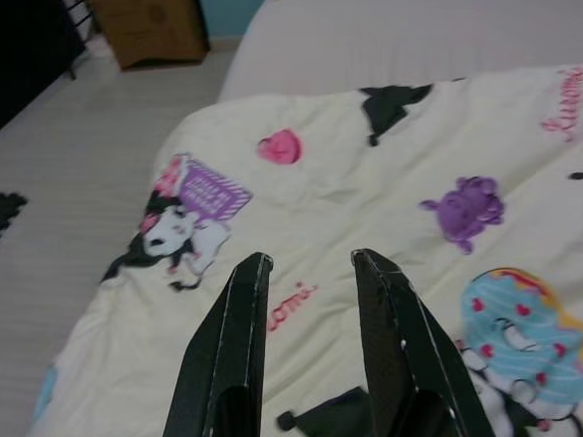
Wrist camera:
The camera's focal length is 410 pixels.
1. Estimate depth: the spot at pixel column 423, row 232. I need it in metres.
Around 0.500 m.
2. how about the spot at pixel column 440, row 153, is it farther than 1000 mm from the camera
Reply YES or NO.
NO
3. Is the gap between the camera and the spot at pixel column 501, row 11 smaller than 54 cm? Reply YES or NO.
NO
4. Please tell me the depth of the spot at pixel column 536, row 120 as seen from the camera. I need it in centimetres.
Somewhere near 58.8 cm.
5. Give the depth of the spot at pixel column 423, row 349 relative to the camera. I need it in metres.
Looks like 0.074 m.
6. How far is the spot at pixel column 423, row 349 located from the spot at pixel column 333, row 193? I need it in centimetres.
It's about 49.1 cm.
